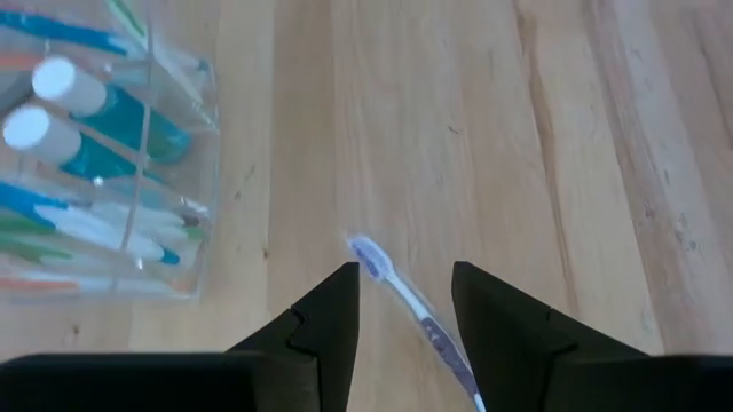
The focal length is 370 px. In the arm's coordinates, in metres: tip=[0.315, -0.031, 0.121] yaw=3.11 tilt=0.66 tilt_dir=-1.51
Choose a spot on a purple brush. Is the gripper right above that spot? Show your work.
Purple brush: at (403, 300)
Spot straight below the gripper: (401, 303)
Error right in the picture ≈ 0.002 m
Error up in the picture ≈ 0.002 m
Picture right, in the arm's axes = (cos(yaw), sin(yaw)) = (cos(3.11), sin(3.11)) = (-1.000, 0.032)
Picture up, in the arm's axes = (-sin(yaw), cos(yaw)) = (-0.032, -1.000)
Move = error right × picture right + error up × picture up = 0.002 × (-1.000, 0.032) + 0.002 × (-0.032, -1.000) = (-0.002, -0.002) m
Target = tip + move = (0.315, -0.031) + (-0.002, -0.002) = (0.313, -0.033) m
Distance to move = √((-0.002)² + (-0.002)²) = 0.003 m
Lined up (within 0.02 m)? 0.003 < 0.02, so yes
